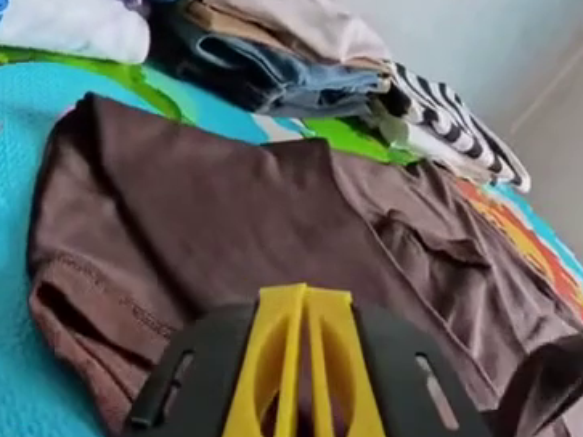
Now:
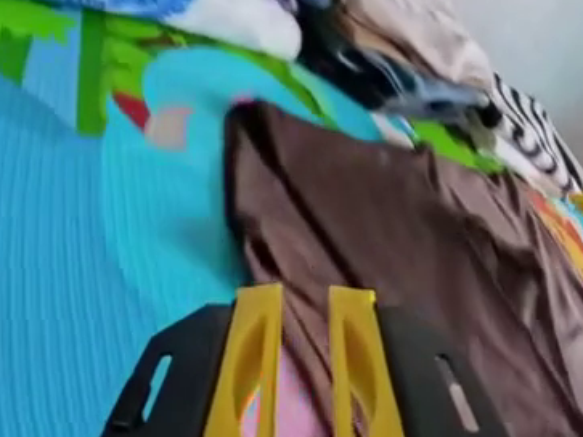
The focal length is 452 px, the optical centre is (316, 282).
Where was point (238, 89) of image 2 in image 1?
[69, 99]
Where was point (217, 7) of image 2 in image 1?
[40, 12]
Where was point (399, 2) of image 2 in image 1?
out of view
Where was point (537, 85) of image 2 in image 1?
[444, 71]
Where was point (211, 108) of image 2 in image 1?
[27, 124]
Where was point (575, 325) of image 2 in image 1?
[536, 316]
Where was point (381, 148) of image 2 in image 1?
[266, 150]
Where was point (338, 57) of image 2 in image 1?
[197, 51]
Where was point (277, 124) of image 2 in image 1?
[111, 123]
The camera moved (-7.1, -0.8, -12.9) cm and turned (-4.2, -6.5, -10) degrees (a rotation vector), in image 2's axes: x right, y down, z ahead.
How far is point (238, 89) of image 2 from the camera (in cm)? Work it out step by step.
Same point in image 1: (69, 99)
Lens distortion: too large to triangulate
Depth by eye ≈ 54.2 cm
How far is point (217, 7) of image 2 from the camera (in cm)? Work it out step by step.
Same point in image 1: (40, 12)
Lens distortion: too large to triangulate
Depth by eye ≈ 51.6 cm
